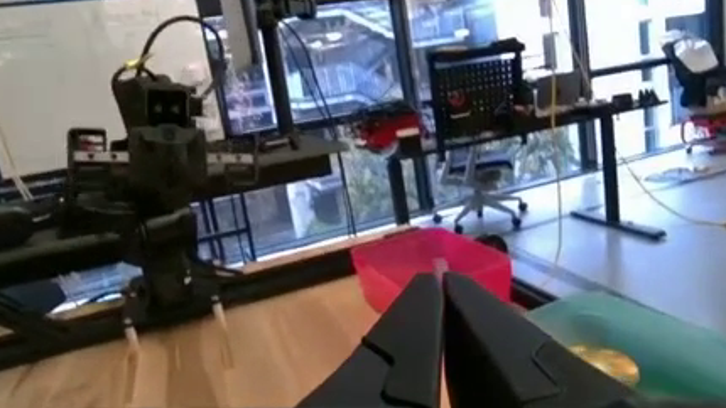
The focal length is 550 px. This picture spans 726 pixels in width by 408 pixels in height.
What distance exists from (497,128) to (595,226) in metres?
1.249

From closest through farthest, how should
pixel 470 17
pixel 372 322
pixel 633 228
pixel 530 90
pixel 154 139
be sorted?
1. pixel 154 139
2. pixel 372 322
3. pixel 530 90
4. pixel 633 228
5. pixel 470 17

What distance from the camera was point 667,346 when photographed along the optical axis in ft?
1.293

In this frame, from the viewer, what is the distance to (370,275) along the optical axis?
0.622 m

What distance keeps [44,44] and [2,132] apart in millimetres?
484

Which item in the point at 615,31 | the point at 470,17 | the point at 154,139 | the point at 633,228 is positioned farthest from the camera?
the point at 615,31

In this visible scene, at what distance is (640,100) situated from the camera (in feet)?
9.812

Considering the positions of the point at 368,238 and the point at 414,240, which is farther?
the point at 368,238

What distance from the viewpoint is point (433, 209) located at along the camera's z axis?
3.868 metres

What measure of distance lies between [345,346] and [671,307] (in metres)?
2.167

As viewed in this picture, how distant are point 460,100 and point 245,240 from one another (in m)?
1.803

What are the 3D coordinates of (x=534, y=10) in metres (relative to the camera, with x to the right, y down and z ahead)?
(1.209, -1.359, 3.785)

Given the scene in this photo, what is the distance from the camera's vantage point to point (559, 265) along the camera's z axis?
290.3 centimetres

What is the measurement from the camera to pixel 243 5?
52.45 inches

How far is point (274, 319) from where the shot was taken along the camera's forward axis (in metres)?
0.683

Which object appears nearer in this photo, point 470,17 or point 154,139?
point 154,139

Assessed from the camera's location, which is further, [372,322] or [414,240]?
[414,240]

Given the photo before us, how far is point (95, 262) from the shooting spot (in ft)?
3.395

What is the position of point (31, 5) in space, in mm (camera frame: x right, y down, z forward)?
(-1612, -966, 2721)

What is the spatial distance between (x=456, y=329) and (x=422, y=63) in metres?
3.610

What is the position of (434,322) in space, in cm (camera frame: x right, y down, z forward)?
(1.1, 1.7, 8.0)

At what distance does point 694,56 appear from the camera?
13.809ft

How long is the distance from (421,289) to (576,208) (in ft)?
12.667
